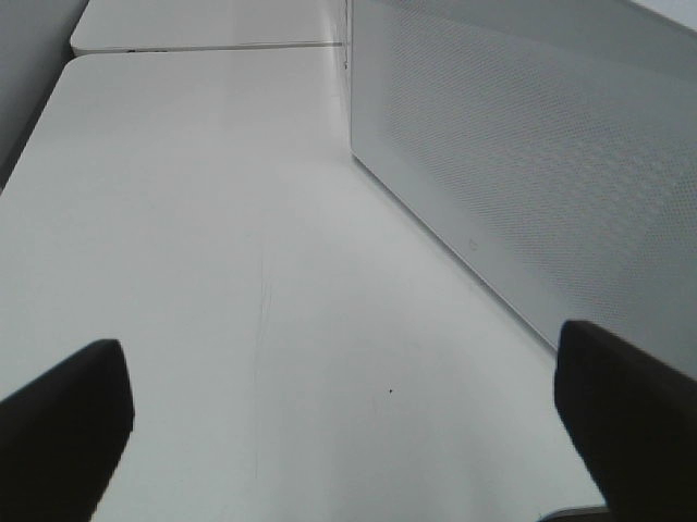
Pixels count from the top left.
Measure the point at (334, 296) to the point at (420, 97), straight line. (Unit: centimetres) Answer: That's roughly 17.2 centimetres.
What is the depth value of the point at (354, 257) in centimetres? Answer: I'd say 46.8 centimetres.
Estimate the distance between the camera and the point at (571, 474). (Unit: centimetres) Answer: Depth: 34.8 centimetres.
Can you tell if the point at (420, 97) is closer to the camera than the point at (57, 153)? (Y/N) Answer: Y.
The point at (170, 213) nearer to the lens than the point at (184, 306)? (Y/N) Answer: N.
